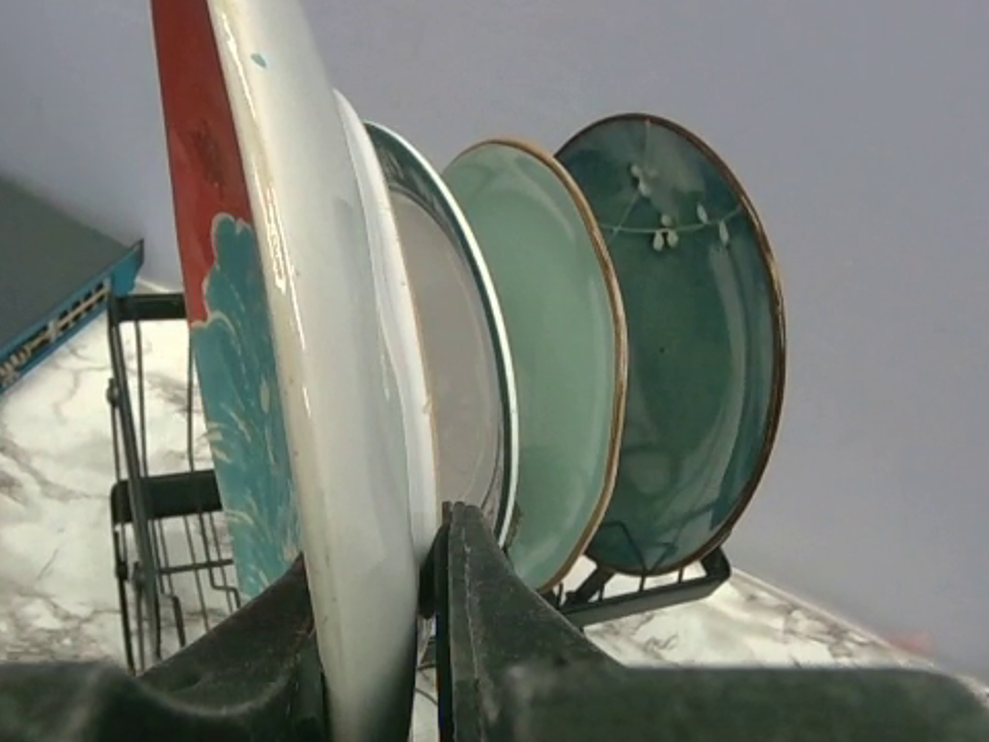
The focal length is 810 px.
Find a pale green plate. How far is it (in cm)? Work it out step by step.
Position in the image: (529, 216)
Opposite edges: (515, 143), (585, 546)
Apparent size = sqrt((585 - 515)**2 + (546 - 143)**2) = 409 px
Physical size ~ 16.1 cm
Depth = focal length * physical size / apparent size = 810 * 16.1 / 409 = 31.9 cm
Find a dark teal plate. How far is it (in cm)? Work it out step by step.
Position in the image: (675, 216)
Opposite edges: (662, 119), (694, 559)
Apparent size = sqrt((694 - 662)**2 + (559 - 119)**2) = 441 px
Physical size ~ 18.2 cm
Depth = focal length * physical size / apparent size = 810 * 18.2 / 441 = 33.4 cm
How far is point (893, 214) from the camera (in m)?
0.471
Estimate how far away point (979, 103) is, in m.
0.419
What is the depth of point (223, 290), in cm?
24.5
